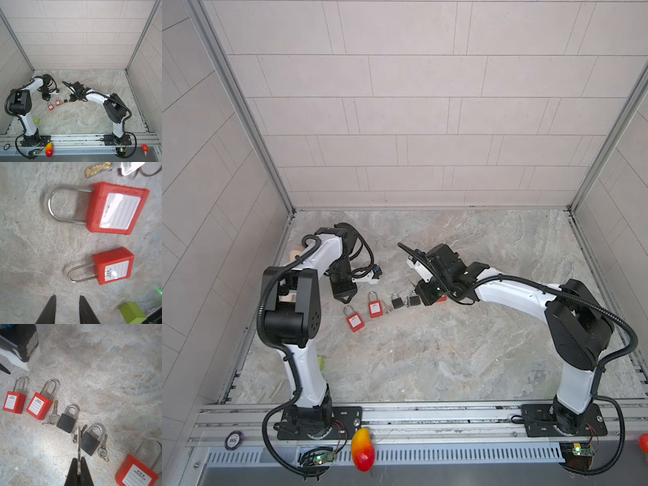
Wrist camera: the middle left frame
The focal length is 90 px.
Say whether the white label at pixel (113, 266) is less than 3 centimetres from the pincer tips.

no

